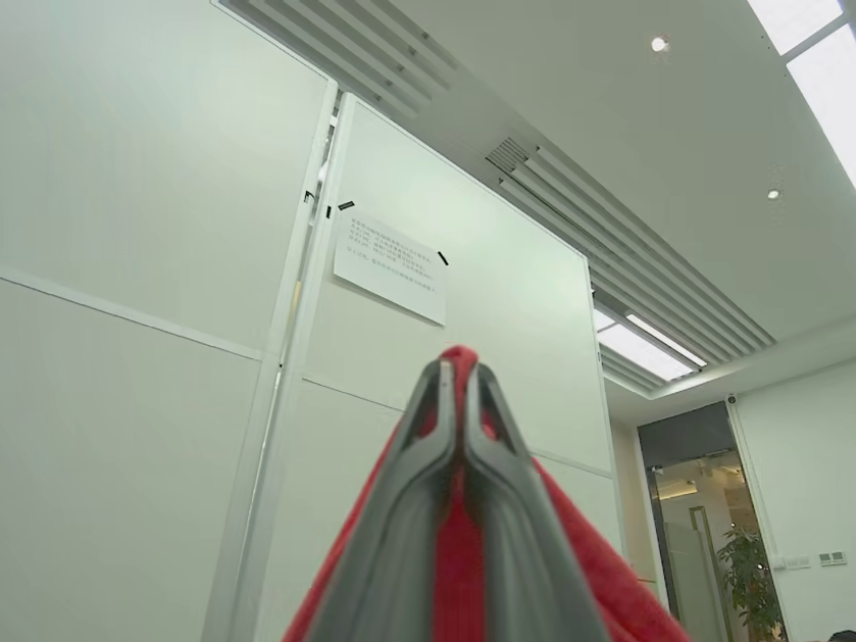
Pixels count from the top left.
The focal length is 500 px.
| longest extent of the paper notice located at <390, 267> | 292 mm |
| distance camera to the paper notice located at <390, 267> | 1143 mm |
